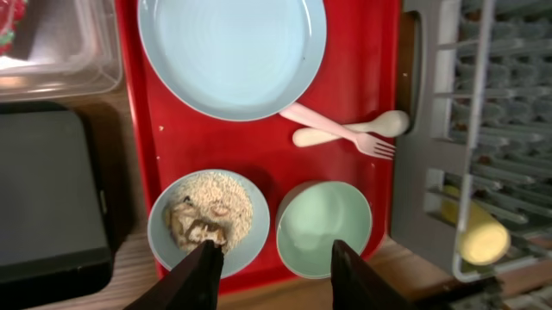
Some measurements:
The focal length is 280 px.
Compared with the tray near (188, 142), is the bowl near (324, 213) on the right or the left in the picture? Right
Would the fingertips end up beyond the tray near (188, 142) if the gripper moved forward exactly 20 in? Yes or no? Yes
Considering only the vertical axis of the image, is the bowl near (324, 213) down or up from the tray near (188, 142)? Down
